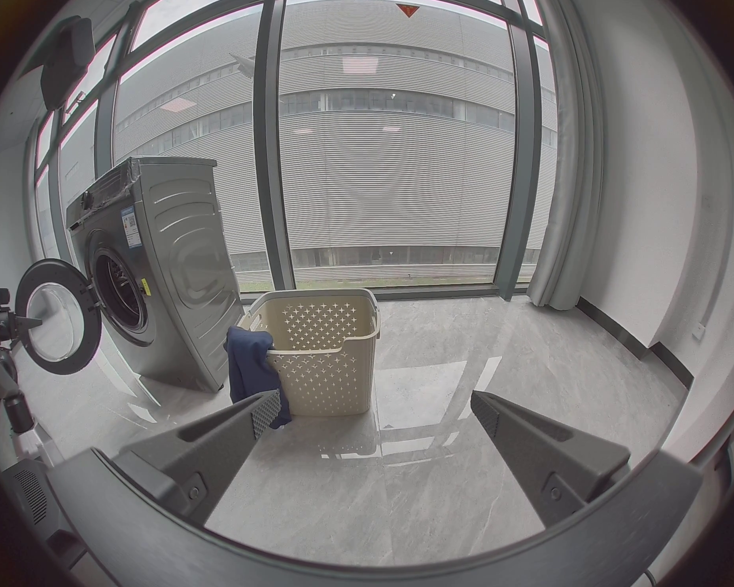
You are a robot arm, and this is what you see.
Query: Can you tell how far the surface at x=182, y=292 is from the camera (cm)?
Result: Approximately 51.6 cm.
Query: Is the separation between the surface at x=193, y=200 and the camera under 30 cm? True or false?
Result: false
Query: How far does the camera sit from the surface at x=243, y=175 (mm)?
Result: 934 mm from the camera.
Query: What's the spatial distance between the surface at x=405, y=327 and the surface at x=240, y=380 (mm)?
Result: 801 mm
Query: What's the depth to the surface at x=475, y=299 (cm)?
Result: It's 129.9 cm away.
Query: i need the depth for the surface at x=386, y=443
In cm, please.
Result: Roughly 53.6 cm from the viewpoint.
